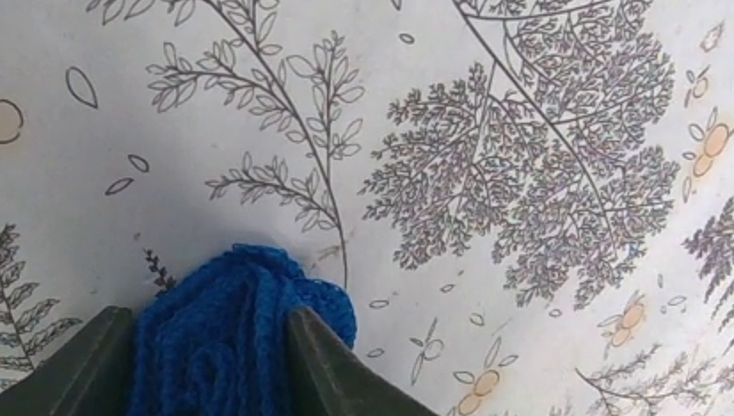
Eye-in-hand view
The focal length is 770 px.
(1) What depth does the camera see the surface at (422, 121) at?
Options: 16.8 cm | 35.2 cm
Solution: 16.8 cm
(2) What depth does the camera see the surface at (239, 105) at?
Options: 13.9 cm | 7.8 cm
Solution: 13.9 cm
(3) What depth does the camera see the surface at (644, 79) at?
Options: 20.8 cm | 29.3 cm
Solution: 20.8 cm
(4) What depth does the camera see the surface at (542, 226) at?
Options: 14.7 cm | 10.2 cm | 21.2 cm
Solution: 21.2 cm
(5) What depth does the camera see the surface at (560, 16) at?
Options: 17.9 cm | 30.0 cm
Solution: 17.9 cm
(6) What depth does the camera see the surface at (199, 102) at?
Options: 35.2 cm | 13.3 cm | 21.7 cm | 57.2 cm
Solution: 13.3 cm
